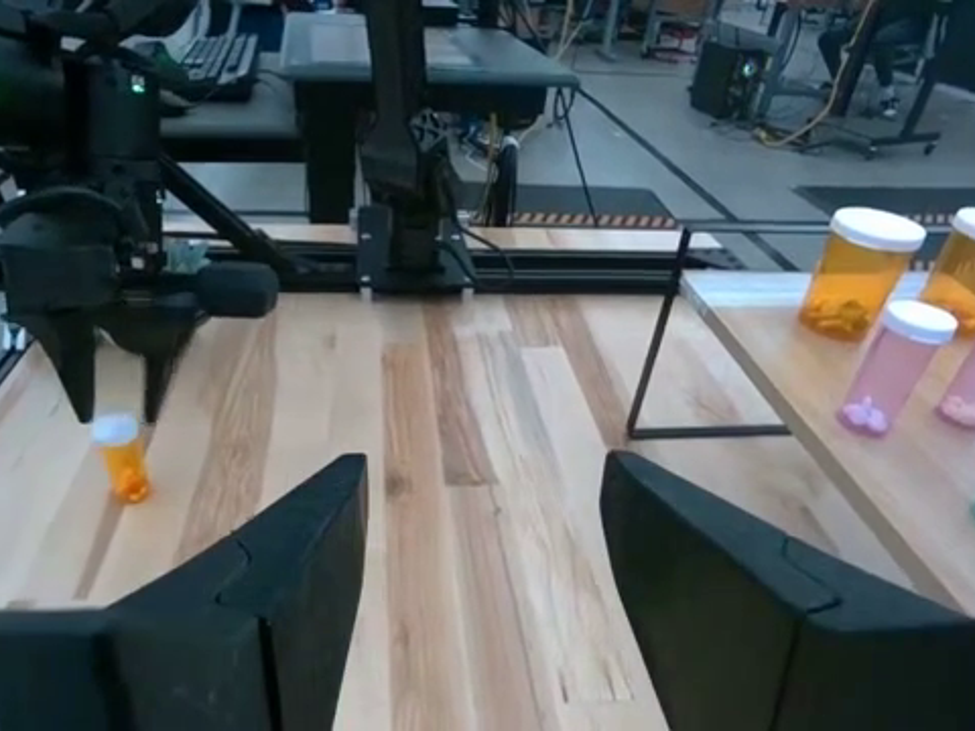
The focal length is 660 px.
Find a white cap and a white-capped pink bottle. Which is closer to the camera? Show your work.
White cap: at (874, 230), depth ≈ 35.9 cm
White-capped pink bottle: at (919, 325), depth ≈ 28.0 cm
Depths: 28.0 < 35.9
Closer: white-capped pink bottle
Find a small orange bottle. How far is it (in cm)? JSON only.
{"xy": [116, 427], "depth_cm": 42.1}
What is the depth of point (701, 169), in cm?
371.7
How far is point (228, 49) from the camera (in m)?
1.246
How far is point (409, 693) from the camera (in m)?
0.350
